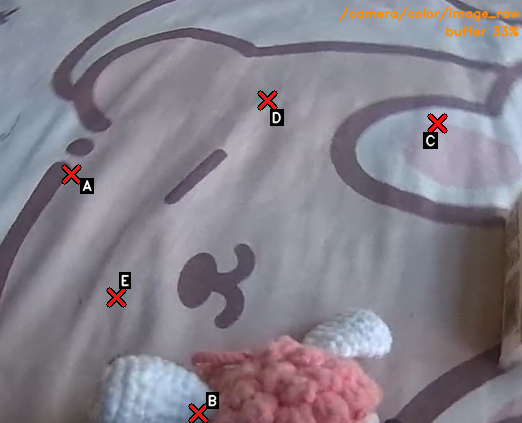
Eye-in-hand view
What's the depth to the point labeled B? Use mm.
126 mm.
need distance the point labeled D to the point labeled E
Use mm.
126 mm.
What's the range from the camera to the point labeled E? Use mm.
193 mm.
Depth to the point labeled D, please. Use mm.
259 mm.
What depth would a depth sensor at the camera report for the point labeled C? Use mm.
255 mm.
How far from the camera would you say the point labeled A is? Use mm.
231 mm.
